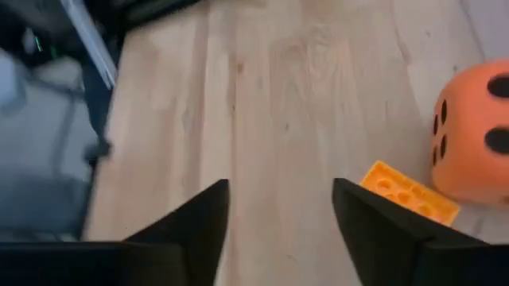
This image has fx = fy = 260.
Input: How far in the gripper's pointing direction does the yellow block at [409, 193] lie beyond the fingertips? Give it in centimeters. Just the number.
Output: 7.5
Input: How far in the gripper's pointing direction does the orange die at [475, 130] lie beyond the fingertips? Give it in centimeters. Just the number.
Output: 4.1
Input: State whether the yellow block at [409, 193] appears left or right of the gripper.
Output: right
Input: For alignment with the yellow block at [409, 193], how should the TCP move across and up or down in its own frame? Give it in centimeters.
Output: 10.9 right, 4.9 down
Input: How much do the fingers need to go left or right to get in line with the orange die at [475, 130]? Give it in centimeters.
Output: 11.4 right
